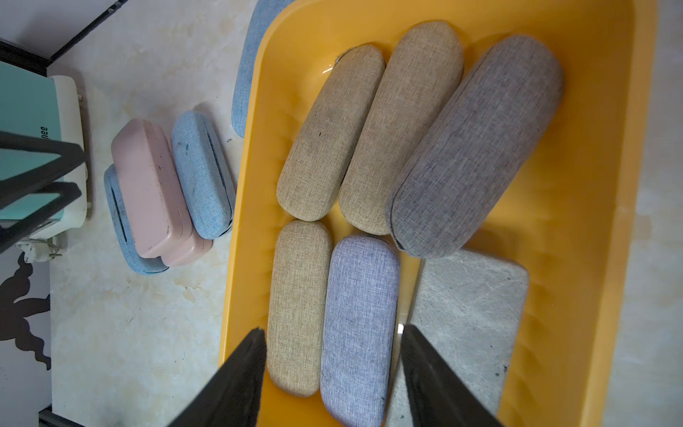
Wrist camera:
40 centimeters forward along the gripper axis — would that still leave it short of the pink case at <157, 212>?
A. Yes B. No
B.
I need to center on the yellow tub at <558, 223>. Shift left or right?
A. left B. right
B.
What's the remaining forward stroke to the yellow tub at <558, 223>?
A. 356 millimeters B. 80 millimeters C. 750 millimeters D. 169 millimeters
B.
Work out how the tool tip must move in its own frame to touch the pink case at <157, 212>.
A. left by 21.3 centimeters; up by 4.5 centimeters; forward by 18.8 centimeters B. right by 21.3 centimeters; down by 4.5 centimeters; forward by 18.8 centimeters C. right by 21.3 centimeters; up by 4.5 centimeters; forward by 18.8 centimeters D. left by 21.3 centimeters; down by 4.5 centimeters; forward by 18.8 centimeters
D.
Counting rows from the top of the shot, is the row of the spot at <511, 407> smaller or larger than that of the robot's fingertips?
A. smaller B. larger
B.
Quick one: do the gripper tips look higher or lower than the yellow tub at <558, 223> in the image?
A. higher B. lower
B.
